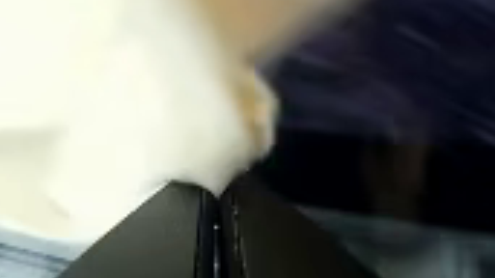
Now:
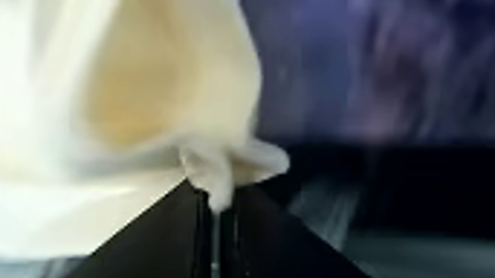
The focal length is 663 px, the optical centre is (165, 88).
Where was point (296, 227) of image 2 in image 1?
on the gripper
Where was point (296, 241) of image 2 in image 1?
on the gripper
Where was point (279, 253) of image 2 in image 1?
on the gripper
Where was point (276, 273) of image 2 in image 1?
on the gripper
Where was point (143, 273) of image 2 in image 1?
on the gripper
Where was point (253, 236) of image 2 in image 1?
on the gripper
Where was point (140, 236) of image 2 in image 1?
on the gripper
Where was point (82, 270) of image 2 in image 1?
on the gripper
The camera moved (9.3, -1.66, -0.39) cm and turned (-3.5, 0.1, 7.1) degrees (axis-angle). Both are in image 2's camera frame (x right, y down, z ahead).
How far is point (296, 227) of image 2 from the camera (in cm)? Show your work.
Same point in image 1: it moves with the camera, so can't triangulate
Depth by eye ≈ 12.7 cm
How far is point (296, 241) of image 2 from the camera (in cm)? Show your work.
Same point in image 1: it moves with the camera, so can't triangulate
Depth by eye ≈ 11.9 cm
